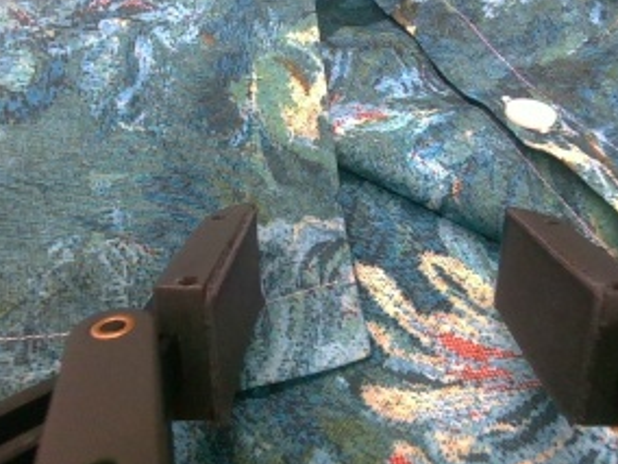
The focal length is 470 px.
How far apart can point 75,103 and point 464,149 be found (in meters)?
0.106

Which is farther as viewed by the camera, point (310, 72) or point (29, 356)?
point (310, 72)

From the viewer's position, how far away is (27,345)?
0.095 m

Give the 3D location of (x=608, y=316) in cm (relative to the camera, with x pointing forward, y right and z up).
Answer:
(6.6, 4.4, -1.2)

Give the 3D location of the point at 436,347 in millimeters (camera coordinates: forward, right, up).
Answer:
(111, 30, -27)

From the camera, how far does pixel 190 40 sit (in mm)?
141

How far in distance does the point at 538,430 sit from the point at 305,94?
4.18 inches

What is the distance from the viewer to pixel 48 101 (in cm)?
13.1

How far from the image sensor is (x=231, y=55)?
146 millimetres

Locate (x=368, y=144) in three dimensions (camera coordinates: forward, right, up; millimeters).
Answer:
(134, 17, 25)

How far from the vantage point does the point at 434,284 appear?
4.14 inches

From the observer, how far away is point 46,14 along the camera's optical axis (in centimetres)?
14.8

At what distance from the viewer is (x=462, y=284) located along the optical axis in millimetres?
100

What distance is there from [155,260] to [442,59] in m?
0.111

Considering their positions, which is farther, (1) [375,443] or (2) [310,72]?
(2) [310,72]

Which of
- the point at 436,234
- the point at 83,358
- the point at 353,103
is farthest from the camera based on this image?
the point at 353,103

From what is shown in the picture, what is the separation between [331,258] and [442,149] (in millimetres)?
52

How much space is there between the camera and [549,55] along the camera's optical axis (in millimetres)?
155

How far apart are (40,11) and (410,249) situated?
0.440 ft

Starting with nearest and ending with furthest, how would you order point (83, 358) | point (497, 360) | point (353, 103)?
point (83, 358) < point (497, 360) < point (353, 103)

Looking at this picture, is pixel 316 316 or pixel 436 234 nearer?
pixel 316 316

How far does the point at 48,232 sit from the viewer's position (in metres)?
0.102
